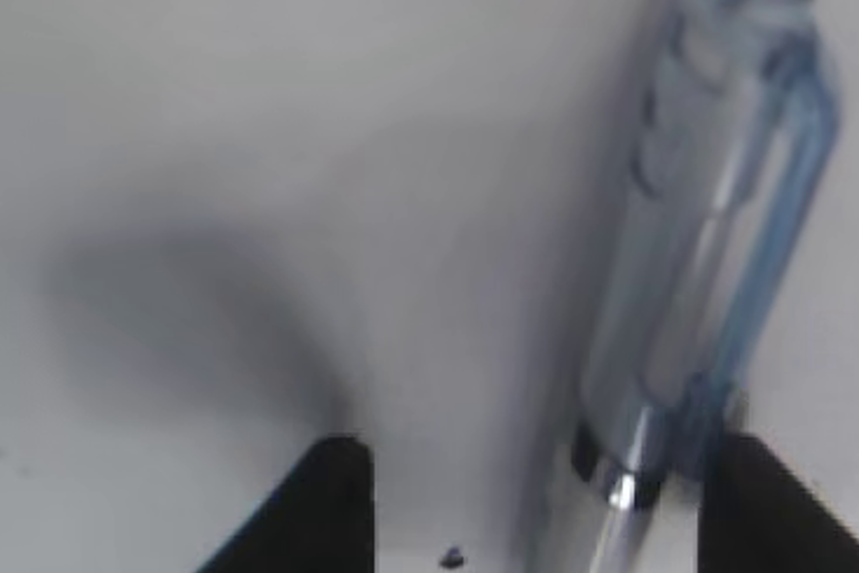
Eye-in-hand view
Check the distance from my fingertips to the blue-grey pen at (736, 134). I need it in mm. 48 mm
